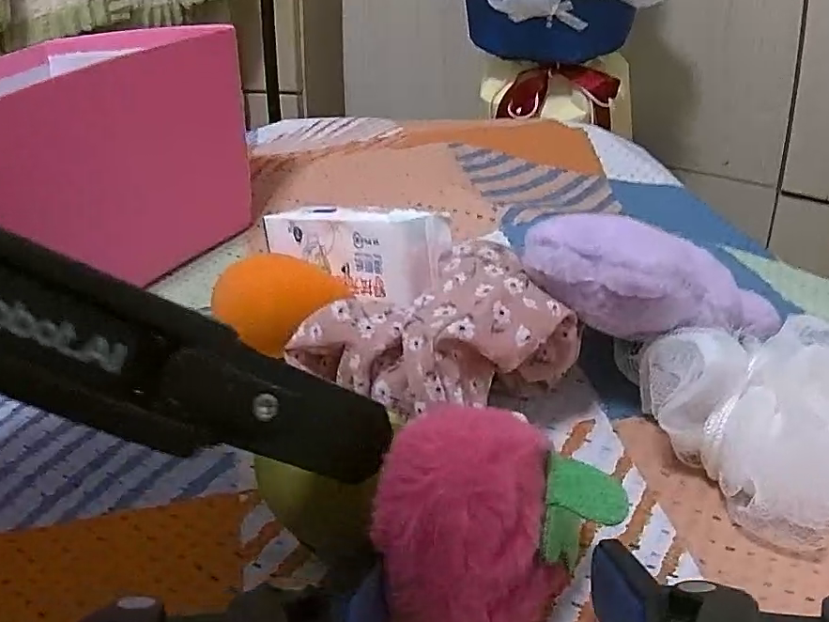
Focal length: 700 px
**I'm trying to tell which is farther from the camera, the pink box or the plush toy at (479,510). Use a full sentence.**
Between the plush toy at (479,510) and the pink box, the one that lies farther from the camera is the pink box.

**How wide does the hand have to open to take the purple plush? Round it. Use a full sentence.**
To fit around the purple plush, the fingers should spread 3 cm.

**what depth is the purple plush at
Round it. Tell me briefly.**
The depth at the purple plush is 19 cm.

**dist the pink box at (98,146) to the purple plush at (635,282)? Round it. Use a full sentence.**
The actual distance between the pink box at (98,146) and the purple plush at (635,282) is close to 23 cm.

